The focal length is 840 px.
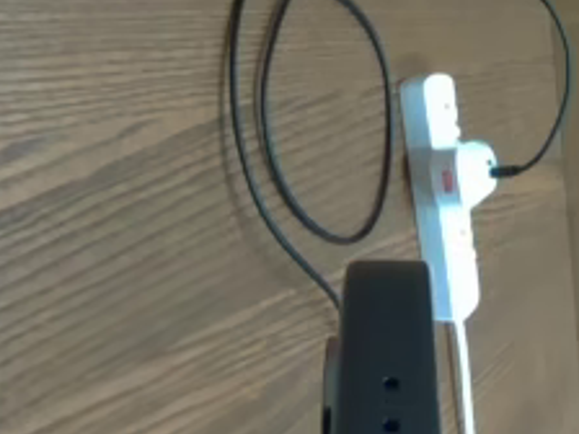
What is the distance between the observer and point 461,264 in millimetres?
703

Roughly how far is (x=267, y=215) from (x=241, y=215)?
22 mm

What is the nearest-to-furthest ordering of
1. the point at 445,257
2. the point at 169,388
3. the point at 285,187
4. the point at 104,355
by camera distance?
the point at 104,355 → the point at 169,388 → the point at 285,187 → the point at 445,257

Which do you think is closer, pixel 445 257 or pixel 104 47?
pixel 104 47

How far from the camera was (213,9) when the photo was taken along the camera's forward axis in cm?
49.8

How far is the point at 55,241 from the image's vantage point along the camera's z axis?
0.405 metres

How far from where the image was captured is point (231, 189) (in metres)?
0.507

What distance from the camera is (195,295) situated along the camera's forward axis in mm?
479

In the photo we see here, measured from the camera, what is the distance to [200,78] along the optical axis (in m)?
0.486

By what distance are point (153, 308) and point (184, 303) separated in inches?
0.90

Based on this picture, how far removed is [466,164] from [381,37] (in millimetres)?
120

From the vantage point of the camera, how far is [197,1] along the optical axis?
0.486m

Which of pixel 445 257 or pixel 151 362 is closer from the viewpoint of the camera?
pixel 151 362

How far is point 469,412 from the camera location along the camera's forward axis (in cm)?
75.7

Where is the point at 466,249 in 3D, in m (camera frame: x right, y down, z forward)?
(0.153, 0.028, 0.711)

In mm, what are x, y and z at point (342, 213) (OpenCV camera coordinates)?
(39, -3, 604)

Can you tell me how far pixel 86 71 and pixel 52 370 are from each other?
14.3 cm

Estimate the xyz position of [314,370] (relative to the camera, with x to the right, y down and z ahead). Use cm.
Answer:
(1.8, 10.4, 56.9)

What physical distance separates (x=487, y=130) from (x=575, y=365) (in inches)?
15.05

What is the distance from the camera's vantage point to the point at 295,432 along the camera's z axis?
21.67 inches

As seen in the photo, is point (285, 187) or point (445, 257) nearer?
point (285, 187)

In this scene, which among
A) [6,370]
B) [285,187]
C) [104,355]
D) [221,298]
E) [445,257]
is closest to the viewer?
[6,370]

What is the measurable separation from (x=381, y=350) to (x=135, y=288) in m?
0.358
